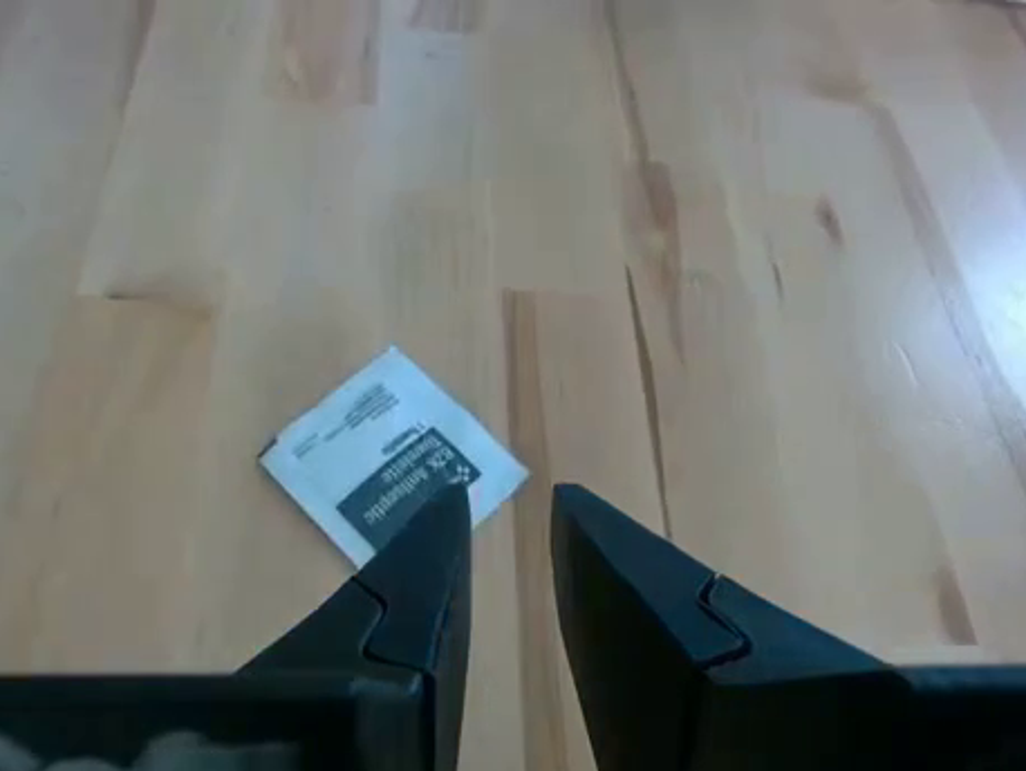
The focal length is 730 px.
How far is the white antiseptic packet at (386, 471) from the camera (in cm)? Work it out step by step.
Actual size ≈ 5.3 cm
Edges: (325, 530), (459, 403)
Size in the image = √((459 − 325)² + (530 − 403)²) = 185 px
Depth = focal length × actual size ÷ size in the image = 730 × 5.3 ÷ 185 = 20.9 cm
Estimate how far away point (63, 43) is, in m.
0.265
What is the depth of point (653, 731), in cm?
6.9
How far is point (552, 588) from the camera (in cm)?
19.5
